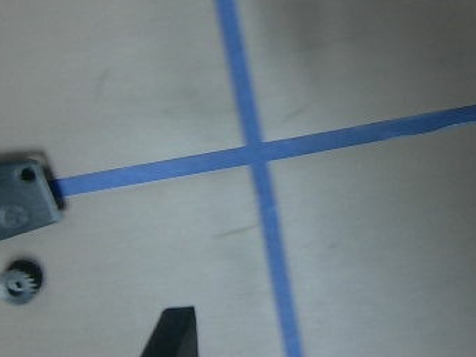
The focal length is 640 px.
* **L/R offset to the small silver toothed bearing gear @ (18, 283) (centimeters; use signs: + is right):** -17.1
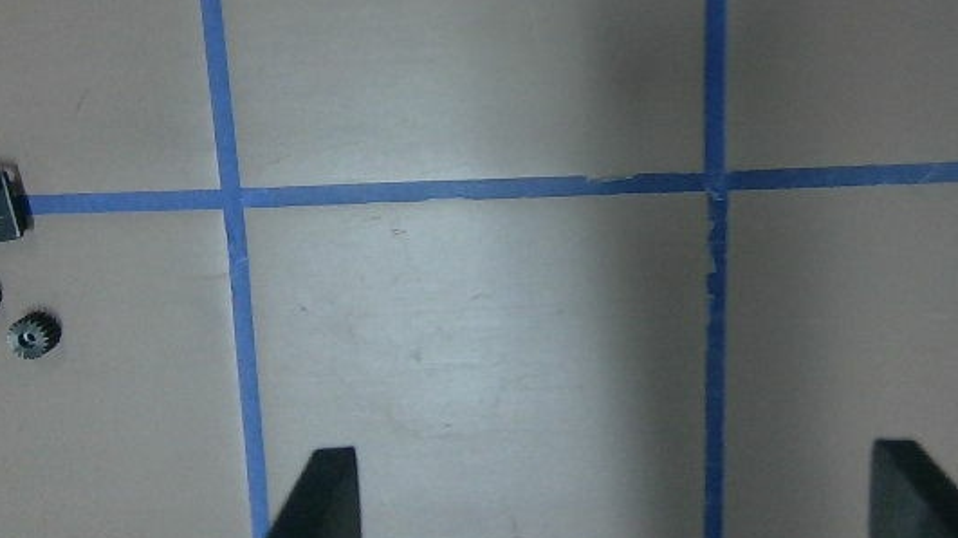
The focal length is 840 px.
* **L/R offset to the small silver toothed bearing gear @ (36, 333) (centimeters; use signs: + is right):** -27.0
